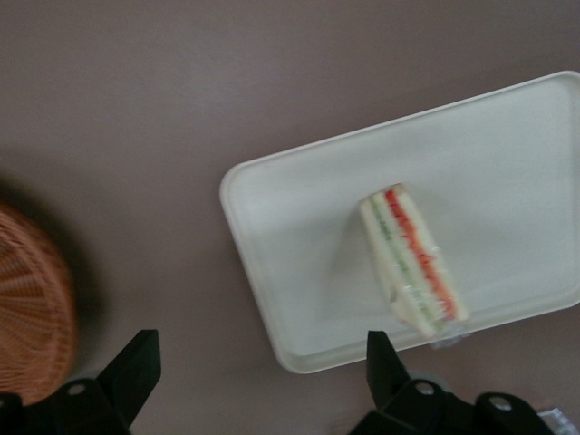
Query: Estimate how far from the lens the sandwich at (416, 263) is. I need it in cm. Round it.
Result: ~32 centimetres.
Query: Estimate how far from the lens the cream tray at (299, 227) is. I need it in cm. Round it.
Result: ~38 centimetres.
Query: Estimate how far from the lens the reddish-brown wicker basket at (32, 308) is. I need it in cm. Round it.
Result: ~39 centimetres.
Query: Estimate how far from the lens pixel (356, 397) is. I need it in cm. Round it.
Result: ~45 centimetres.
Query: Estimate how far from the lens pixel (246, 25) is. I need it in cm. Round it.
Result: ~32 centimetres.
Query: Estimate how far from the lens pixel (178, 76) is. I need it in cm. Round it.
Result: ~33 centimetres.
